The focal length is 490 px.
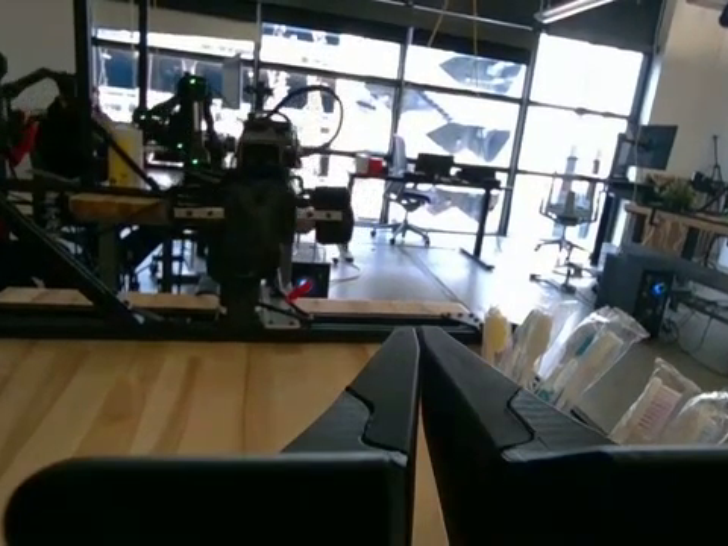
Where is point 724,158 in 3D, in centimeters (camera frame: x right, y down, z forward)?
(301.5, -95.6, 397.2)

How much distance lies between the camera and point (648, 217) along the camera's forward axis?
3.637 meters

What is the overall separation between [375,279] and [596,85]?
3.028 meters

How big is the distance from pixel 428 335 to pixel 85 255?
1.865 meters

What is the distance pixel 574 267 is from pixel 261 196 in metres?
4.243

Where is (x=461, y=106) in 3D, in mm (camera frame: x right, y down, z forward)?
(948, -1602, 4705)

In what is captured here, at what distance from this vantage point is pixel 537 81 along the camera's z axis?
4.641 m

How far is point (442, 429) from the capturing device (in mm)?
83

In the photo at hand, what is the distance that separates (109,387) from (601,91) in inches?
206.44

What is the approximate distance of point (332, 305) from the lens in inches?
31.87

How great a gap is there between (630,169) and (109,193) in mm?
3831

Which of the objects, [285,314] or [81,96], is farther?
[81,96]

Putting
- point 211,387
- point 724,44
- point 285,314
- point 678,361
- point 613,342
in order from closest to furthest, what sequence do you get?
point 613,342 < point 211,387 < point 285,314 < point 678,361 < point 724,44

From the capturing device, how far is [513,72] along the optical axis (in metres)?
4.637

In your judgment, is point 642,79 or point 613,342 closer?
point 613,342

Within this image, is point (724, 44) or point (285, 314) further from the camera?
point (724, 44)

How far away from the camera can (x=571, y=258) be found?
4501 mm

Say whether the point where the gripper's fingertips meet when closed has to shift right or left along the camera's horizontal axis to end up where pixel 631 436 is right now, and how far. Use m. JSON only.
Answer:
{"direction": "right", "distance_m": 0.134}

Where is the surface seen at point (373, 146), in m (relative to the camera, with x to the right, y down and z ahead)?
(0.099, -1.208, 4.696)

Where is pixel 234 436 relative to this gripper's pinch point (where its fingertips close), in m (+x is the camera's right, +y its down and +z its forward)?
(-0.138, 0.139, 0.368)

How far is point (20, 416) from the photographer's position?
0.473m

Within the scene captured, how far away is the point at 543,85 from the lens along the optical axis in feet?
15.259

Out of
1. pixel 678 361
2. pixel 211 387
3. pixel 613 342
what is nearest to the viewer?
pixel 613 342

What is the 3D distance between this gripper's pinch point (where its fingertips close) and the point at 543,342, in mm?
280

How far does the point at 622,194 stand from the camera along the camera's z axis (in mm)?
3899

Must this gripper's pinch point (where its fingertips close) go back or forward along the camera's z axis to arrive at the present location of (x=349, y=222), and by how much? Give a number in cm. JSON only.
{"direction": "forward", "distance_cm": 43.1}

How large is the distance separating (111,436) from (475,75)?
4.816 meters
